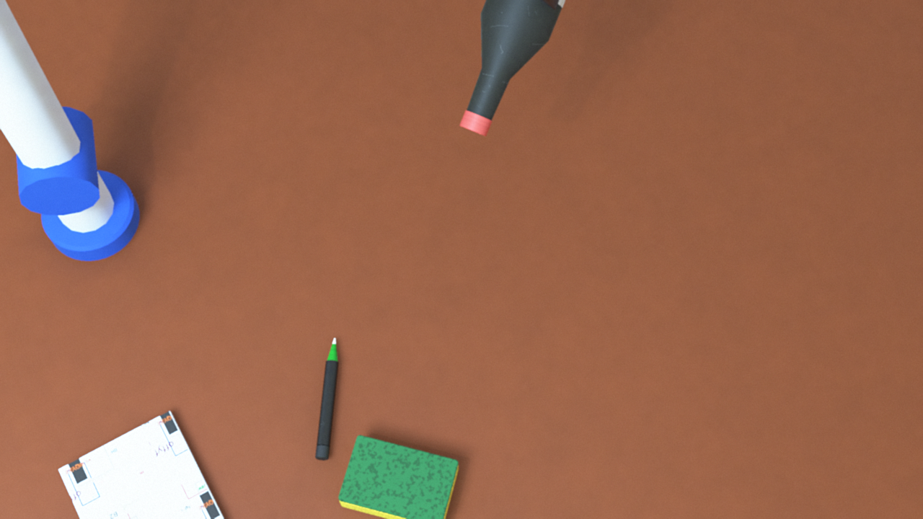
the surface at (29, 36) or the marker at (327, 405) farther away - the surface at (29, 36)
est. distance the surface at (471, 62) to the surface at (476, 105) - 0.33 metres
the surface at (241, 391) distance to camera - 1.31 metres
